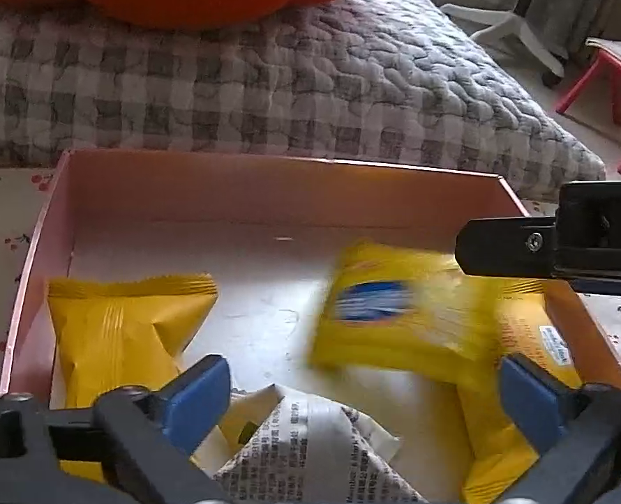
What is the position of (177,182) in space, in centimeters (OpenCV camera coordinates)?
(-7.0, -3.6, 26.4)

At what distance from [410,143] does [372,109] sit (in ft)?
0.117

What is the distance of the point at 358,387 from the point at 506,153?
0.229 metres

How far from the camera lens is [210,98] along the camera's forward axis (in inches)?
11.97

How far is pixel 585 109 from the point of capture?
4.972 feet

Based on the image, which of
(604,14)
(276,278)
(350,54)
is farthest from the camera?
(604,14)

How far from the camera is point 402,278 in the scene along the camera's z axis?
0.233 metres

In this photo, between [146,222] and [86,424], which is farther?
[146,222]

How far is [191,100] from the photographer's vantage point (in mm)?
302

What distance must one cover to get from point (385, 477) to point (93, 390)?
3.79 inches

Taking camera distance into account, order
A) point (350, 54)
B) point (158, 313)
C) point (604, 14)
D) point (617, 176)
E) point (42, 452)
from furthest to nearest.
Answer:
point (604, 14)
point (617, 176)
point (350, 54)
point (158, 313)
point (42, 452)

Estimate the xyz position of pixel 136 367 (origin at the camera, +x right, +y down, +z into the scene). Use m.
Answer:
(-0.059, 0.039, 0.165)

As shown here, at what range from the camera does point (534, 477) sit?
0.065m

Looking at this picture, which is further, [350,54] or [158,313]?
[350,54]

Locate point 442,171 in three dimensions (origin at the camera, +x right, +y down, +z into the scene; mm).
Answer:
(76, -47, 291)

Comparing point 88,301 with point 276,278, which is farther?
point 276,278

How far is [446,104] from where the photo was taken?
0.347m

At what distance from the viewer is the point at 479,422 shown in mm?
200

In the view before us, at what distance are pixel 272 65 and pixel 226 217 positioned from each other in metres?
0.109

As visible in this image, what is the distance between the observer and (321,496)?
0.140 meters

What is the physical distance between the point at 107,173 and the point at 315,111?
13.8 centimetres

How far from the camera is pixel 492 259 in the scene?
0.145m

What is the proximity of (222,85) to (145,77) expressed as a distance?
0.160 ft
